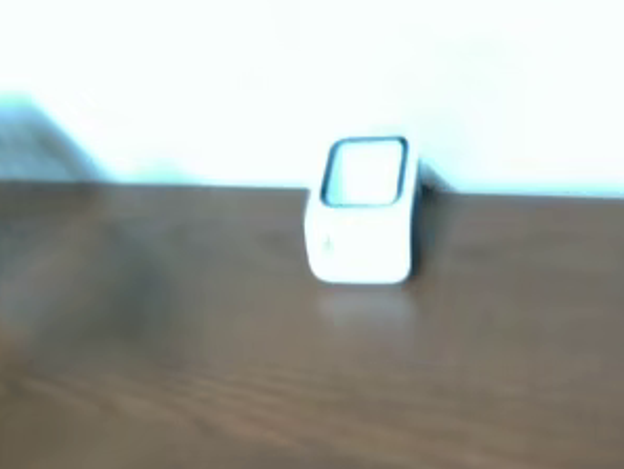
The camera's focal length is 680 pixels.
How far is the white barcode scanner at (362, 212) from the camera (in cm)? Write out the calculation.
Actual span ≈ 13.2 cm
Opposite edges: (362, 137), (362, 282)
Span in pixels = 282 - 137 = 145 px
Distance = focal length · actual span / span in pixels = 680 · 13.2 / 145 = 61.9 cm
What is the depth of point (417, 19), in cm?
59.7
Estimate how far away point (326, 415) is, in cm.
48.0
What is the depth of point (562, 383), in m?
0.465
